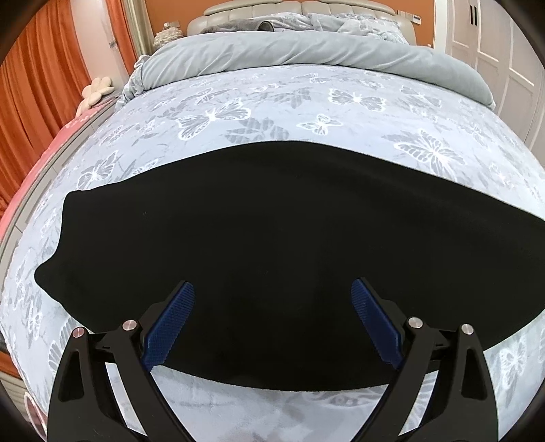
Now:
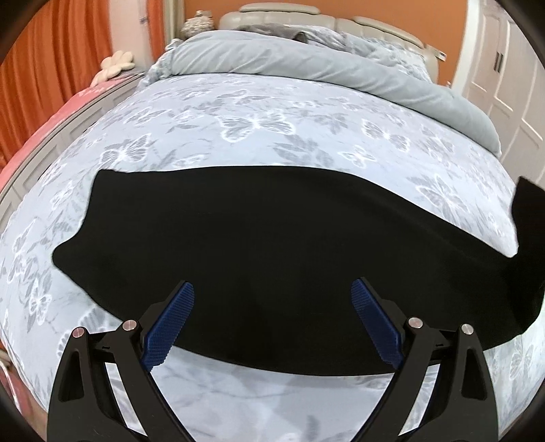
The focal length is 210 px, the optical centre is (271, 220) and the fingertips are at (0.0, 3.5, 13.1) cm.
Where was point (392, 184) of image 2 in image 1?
[362, 145]
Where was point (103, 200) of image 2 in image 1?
[73, 219]
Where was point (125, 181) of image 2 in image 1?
[89, 197]
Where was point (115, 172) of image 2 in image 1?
[81, 191]
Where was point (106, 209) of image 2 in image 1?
[75, 227]
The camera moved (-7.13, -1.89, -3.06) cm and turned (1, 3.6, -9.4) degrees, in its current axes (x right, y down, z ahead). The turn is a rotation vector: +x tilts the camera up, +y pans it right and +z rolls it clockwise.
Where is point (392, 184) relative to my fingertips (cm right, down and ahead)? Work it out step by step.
In image 1: (362, 145)
Lens distortion: too large to triangulate
Depth: about 29.0 cm
Right of the camera: about 19.3 cm
Down from the camera: about -5.7 cm
Offset = (right, down, depth) - fingertips = (19.3, -5.7, 29.0) - (0.0, 3.5, 13.1) = (19.3, -9.2, 15.9) cm
Between the fingers? no
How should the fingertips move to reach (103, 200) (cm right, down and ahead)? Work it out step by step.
In image 1: (73, 219)
Lens distortion: too large to triangulate
Depth: about 21.5 cm
Right of the camera: about -22.7 cm
Down from the camera: about -2.8 cm
Offset = (right, down, depth) - fingertips = (-22.7, -2.8, 21.5) - (0.0, 3.5, 13.1) = (-22.7, -6.3, 8.4) cm
Between the fingers? no
